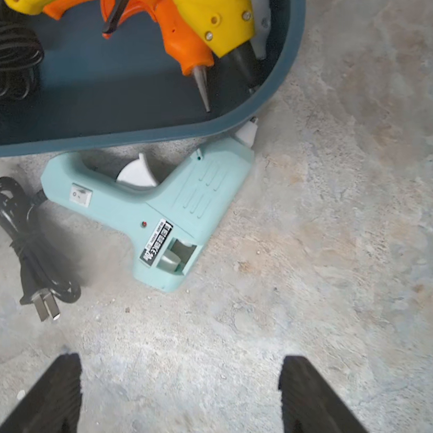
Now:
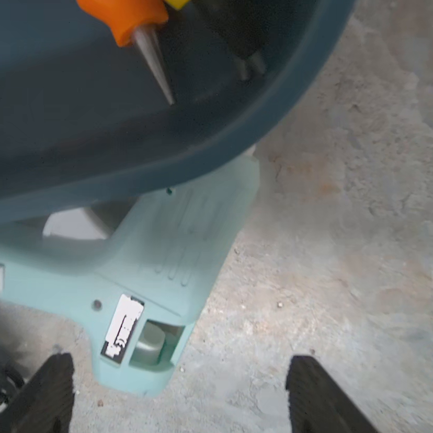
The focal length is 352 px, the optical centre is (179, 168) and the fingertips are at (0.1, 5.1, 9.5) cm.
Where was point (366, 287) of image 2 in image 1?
[314, 247]
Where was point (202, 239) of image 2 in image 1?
[214, 190]
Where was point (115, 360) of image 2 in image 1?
[148, 262]
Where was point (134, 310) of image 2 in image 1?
[166, 230]
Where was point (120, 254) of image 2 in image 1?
[163, 193]
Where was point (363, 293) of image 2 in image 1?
[312, 251]
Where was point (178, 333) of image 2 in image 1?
[191, 251]
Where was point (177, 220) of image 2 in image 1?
[201, 177]
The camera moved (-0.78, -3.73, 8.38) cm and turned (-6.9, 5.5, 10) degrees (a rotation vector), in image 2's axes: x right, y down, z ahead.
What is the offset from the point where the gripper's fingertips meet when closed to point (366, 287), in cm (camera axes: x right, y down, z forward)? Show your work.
Match in image 1: (314, 247)
Lens distortion: small
Without the rotation = (314, 247) rotated by (6.9, -5.5, -10) degrees = (282, 181)
Parallax in y = 181 - 287 = -106 px
Pixels from centre = 181 - 168 = 13 px
Depth = (focal length * move down - pixels from centre * move ahead) / parallax = (352 * (-3.73) - 13 * 8.38) / (-106) = (-1312.96 - 108.94) / (-106) = -1421.9 / (-106) = 13.4 cm
Right of the camera ≈ 7.2 cm
Down from the camera ≈ 4.2 cm
From the fingertips = (right, down, depth) - fingertips = (7.2, 4.2, 13.4) - (0.1, 5.1, 9.5) = (7.1, -0.9, 3.9) cm
Between the fingers? no
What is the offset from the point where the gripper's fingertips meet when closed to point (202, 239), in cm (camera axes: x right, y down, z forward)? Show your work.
Match in image 1: (214, 190)
Lens distortion: small
Without the rotation = (214, 190) rotated by (6.9, -5.5, -10) degrees = (180, 144)
Parallax in y = 144 - 239 = -95 px
Pixels from centre = 144 - 168 = -24 px
Depth = (focal length * move down - pixels from centre * move ahead) / parallax = (352 * (-3.73) - (-24) * 8.38) / (-95) = (-1312.96 - (-201.12)) / (-95) = -1111.84 / (-95) = 11.7 cm
Right of the camera ≈ 0.8 cm
Down from the camera ≈ 2.2 cm
From the fingertips = (right, down, depth) - fingertips = (0.8, 2.2, 11.7) - (0.1, 5.1, 9.5) = (0.7, -2.9, 2.2) cm
Between the fingers? no
